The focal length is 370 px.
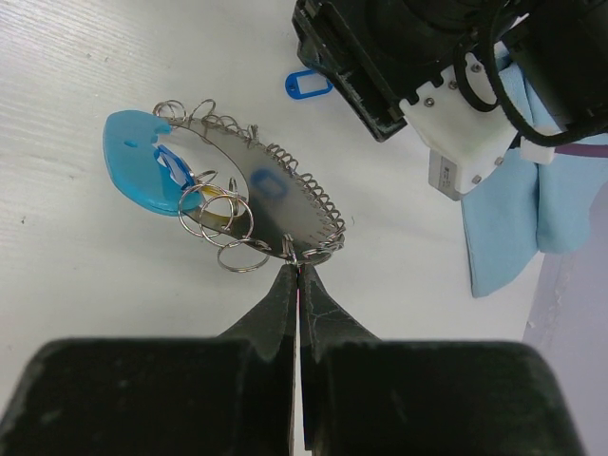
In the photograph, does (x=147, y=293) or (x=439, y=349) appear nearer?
(x=439, y=349)

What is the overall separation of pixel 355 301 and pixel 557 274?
393mm

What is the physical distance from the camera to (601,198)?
0.550 metres

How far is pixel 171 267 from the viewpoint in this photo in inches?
11.27

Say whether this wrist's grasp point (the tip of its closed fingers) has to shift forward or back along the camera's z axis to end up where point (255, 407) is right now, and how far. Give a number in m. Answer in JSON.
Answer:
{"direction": "back", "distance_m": 0.105}

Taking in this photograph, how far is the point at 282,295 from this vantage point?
0.349ft

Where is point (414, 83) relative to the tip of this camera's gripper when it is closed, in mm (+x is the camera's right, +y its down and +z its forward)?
(64, -99, 58)

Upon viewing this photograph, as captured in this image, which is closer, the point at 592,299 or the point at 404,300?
the point at 404,300

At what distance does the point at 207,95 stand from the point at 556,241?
0.435m

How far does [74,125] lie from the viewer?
24.0 cm

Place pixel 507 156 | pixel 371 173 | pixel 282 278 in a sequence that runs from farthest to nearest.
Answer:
pixel 507 156 → pixel 371 173 → pixel 282 278

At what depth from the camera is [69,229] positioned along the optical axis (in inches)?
9.77

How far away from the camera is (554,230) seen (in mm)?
446

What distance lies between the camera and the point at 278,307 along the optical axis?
0.097 meters

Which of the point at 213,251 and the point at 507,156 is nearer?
the point at 213,251

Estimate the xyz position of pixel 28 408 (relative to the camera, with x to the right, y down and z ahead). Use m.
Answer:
(-0.023, 0.015, 0.030)

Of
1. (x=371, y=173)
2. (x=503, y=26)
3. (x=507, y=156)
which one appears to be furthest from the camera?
(x=507, y=156)

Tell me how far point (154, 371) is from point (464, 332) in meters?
0.534

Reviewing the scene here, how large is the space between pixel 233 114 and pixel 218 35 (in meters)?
0.058

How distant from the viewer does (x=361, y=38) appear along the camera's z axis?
0.203 metres

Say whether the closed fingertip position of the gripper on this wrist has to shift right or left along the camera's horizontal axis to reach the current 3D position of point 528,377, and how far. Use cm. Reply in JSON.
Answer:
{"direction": "right", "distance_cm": 2.1}

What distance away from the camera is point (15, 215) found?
0.762ft

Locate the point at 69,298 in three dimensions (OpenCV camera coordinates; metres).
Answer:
(-0.162, 0.048, 0.255)

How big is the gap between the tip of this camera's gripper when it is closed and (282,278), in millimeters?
27

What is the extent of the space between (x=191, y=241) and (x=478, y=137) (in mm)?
214

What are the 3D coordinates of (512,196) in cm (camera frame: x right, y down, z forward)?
(24.9, -3.9, 43.9)

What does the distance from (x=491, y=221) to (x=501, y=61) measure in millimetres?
184
